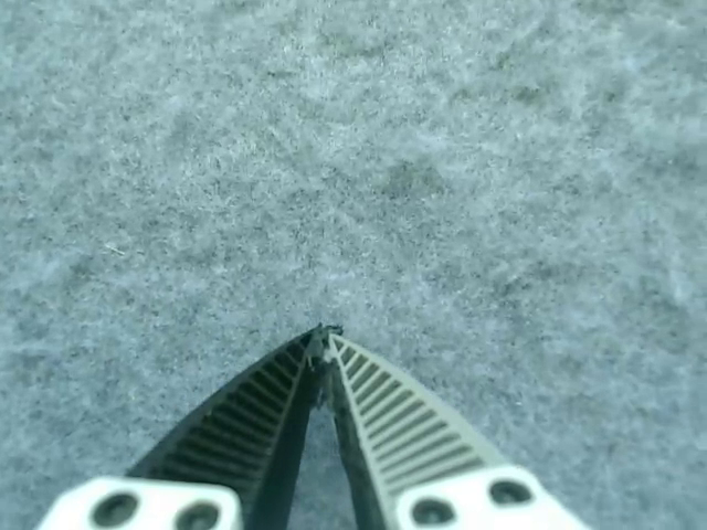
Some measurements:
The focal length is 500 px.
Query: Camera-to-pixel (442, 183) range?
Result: 14.4 cm
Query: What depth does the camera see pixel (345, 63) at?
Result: 14.8 cm
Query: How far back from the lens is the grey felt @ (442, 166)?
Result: 14.4 cm
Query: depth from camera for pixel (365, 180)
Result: 14.4 cm
